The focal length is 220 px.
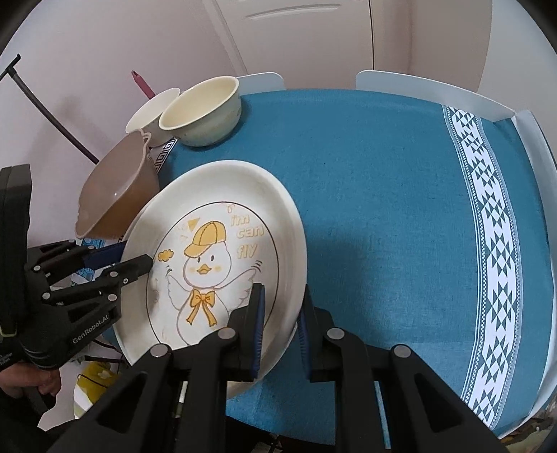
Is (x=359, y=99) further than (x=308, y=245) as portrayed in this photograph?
Yes

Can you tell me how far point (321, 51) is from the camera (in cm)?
79.7

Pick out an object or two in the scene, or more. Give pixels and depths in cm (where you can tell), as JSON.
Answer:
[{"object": "white patterned band", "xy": [492, 242]}, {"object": "yellow-capped duck", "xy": [213, 263], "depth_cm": 14.1}, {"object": "white cup-like bowl", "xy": [151, 109], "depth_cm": 28.1}, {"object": "teal tablecloth", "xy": [384, 169], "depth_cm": 17.4}, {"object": "cream bowl", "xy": [201, 112]}, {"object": "pinkish-brown handled bowl", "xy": [112, 201]}]

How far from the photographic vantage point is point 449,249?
5.17 inches

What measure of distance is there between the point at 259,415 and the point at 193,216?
0.518 ft

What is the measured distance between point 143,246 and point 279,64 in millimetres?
1163

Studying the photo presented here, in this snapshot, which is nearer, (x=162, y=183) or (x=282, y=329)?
(x=282, y=329)

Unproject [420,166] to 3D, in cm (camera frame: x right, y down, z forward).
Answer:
(13.0, -5.6, 16.7)

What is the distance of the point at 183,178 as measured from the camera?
0.165 m

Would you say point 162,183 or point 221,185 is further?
point 162,183

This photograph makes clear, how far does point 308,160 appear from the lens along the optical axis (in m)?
0.197

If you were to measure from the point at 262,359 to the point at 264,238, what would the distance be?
0.070m

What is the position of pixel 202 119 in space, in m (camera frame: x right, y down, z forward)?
(-0.080, -0.114, 0.205)

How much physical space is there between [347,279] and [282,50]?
3.776ft

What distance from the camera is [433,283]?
125mm

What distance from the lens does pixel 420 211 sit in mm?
151

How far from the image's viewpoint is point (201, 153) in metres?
0.244

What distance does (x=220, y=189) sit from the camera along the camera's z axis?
157 millimetres
